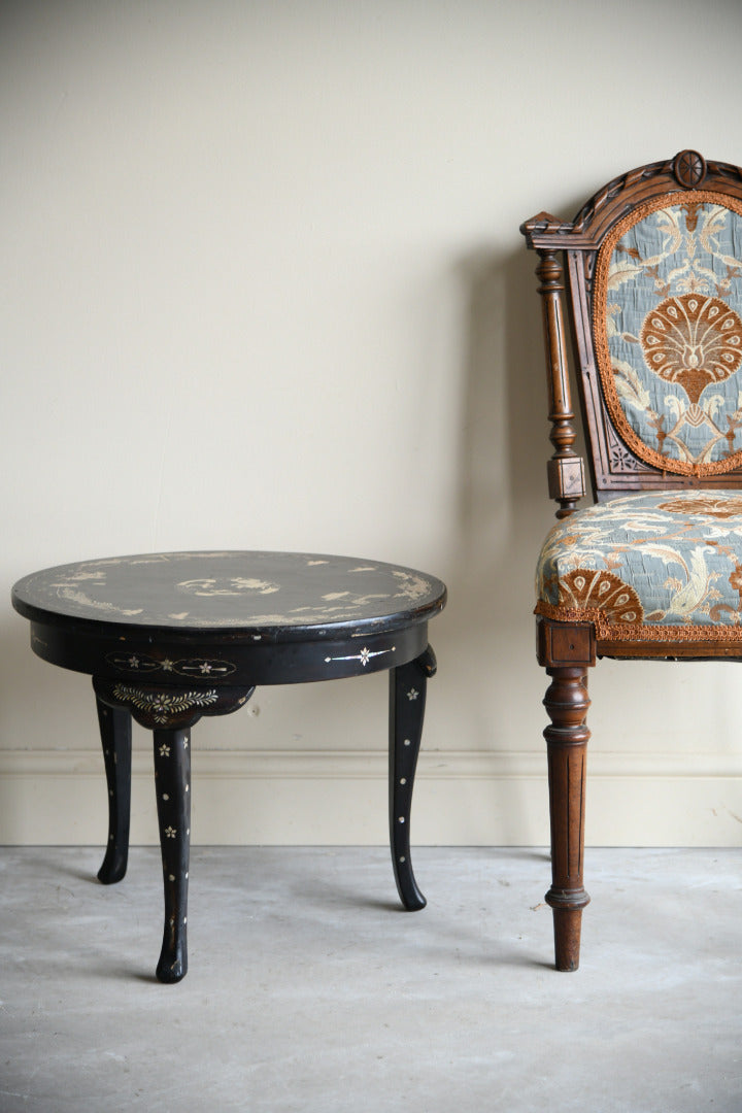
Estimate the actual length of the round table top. about 0.48 m
